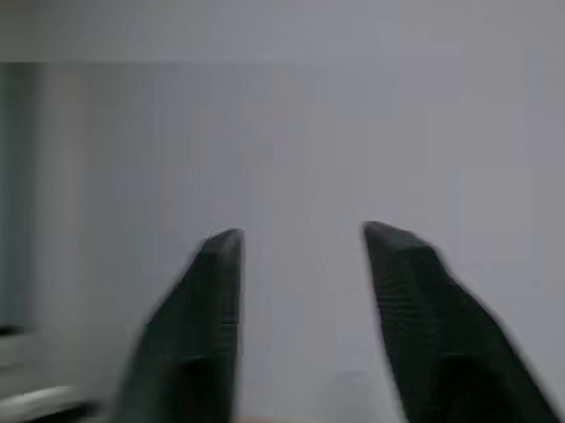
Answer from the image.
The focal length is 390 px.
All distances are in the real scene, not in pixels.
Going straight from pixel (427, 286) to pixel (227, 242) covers 3.8cm.
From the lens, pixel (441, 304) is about 6.5cm away.
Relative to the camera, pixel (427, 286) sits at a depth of 6.8cm.
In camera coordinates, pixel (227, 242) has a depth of 7.6cm.
